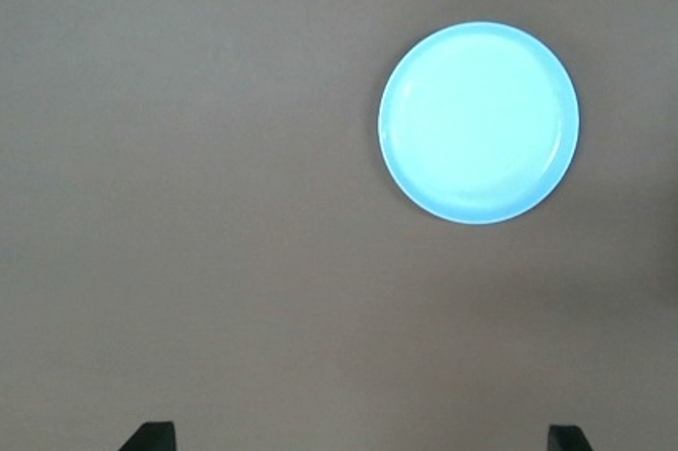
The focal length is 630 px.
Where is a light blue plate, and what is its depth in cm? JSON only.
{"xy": [480, 109], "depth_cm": 59.2}
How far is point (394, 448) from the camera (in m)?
0.67
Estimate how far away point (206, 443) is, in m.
0.67
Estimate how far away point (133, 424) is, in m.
0.67
